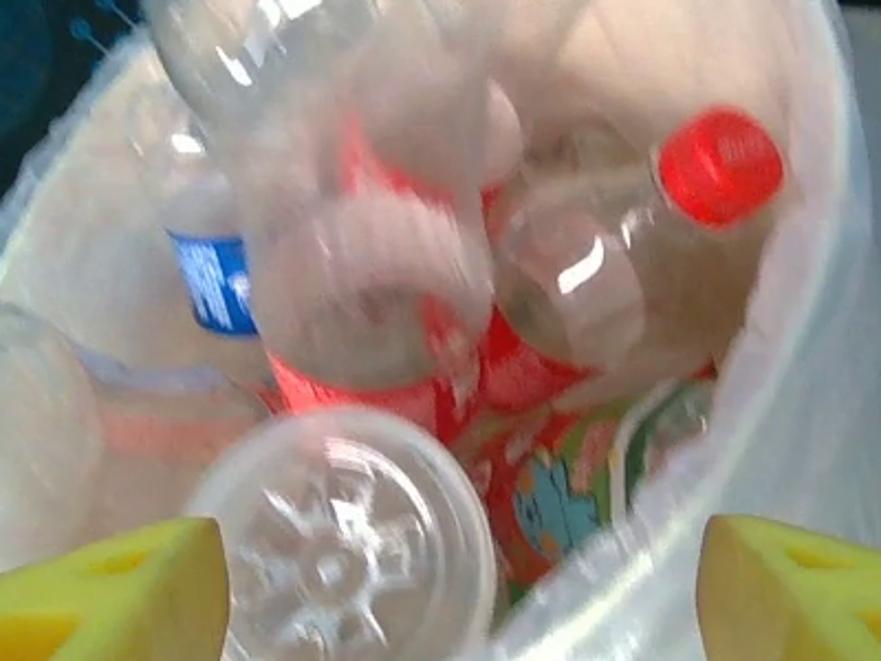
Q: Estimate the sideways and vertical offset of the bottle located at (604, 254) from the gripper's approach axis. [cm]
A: Right: 4.4 cm and down: 4.4 cm
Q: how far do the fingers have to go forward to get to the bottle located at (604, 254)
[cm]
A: 15.8 cm
